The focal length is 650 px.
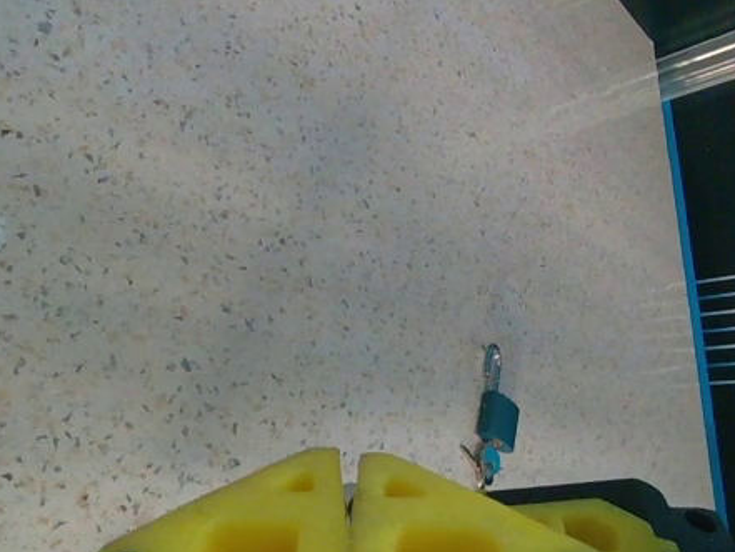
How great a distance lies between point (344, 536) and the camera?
0.069 meters

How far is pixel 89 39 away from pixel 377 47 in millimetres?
164

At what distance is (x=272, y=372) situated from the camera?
246mm

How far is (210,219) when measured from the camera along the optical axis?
236 millimetres

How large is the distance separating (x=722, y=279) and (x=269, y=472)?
29.47 inches

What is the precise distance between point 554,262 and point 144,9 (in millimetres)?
315

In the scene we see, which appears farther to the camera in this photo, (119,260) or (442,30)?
(442,30)

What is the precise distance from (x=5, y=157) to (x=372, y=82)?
0.622ft

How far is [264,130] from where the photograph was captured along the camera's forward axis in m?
0.263

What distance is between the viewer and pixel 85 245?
0.198m

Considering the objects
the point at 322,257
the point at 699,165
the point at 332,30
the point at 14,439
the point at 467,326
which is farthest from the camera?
the point at 699,165

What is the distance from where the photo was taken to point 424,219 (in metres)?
0.339

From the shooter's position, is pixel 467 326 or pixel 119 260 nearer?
pixel 119 260

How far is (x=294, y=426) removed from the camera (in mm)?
250

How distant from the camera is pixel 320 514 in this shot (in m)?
0.073

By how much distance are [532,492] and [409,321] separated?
17.1cm

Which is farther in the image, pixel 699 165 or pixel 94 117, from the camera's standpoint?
pixel 699 165

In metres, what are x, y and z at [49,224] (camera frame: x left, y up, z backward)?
(0.096, 0.016, -0.190)

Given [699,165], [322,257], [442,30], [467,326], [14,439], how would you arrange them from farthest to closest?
[699,165] > [442,30] > [467,326] > [322,257] > [14,439]

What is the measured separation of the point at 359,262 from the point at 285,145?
6.2 cm

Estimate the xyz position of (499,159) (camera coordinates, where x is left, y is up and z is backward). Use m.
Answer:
(-0.083, 0.074, -0.414)

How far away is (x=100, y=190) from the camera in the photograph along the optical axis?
20.4 centimetres

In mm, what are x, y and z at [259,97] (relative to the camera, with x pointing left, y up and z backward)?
(45, 74, -265)
